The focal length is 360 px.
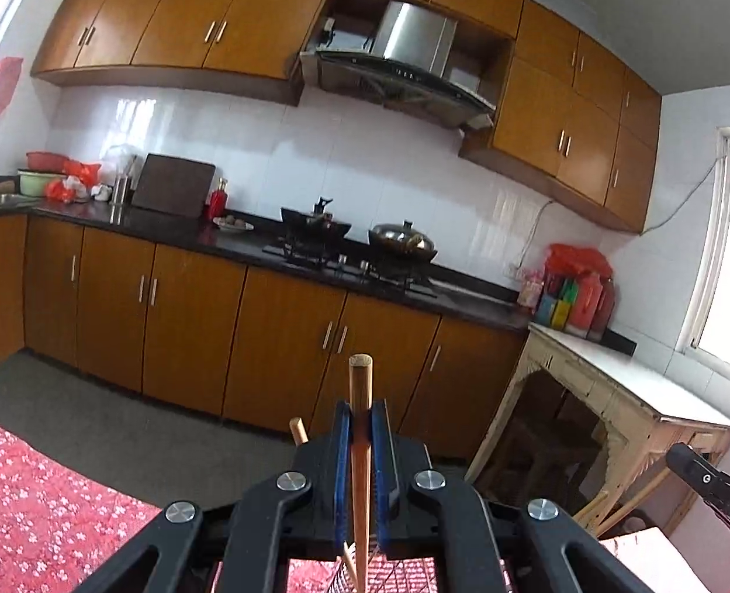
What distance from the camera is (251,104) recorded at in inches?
63.31

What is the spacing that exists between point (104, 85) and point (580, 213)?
2943 millimetres

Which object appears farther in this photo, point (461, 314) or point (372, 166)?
point (372, 166)

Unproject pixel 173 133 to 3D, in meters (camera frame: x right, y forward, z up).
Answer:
(-1.008, 1.586, 0.887)

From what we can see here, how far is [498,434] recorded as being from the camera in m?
1.424

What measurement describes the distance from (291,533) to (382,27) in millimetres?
1780

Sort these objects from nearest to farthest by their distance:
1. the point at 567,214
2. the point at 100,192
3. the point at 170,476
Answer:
the point at 170,476
the point at 100,192
the point at 567,214

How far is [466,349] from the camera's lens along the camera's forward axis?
1.414 meters

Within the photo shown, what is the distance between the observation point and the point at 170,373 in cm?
130.4

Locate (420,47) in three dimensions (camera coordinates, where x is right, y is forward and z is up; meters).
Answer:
(0.251, 1.340, 1.136)

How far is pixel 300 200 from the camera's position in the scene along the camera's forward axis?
1.749 m

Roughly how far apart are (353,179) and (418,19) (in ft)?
2.927

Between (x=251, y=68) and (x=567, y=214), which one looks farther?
(x=567, y=214)

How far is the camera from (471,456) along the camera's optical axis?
1.581 meters

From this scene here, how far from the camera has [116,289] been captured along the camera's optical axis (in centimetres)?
118.7

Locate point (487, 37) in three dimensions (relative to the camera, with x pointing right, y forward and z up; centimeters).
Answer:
(60.4, 137.4, 129.7)

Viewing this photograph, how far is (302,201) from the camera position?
175.1cm

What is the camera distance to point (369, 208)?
5.895 ft

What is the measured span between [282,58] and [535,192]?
4.961ft

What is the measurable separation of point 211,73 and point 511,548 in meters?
1.756

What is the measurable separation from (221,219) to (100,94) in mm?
1219

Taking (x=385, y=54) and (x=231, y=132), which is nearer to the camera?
(x=385, y=54)

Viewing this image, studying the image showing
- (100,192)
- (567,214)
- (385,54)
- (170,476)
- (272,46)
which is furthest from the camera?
(567,214)
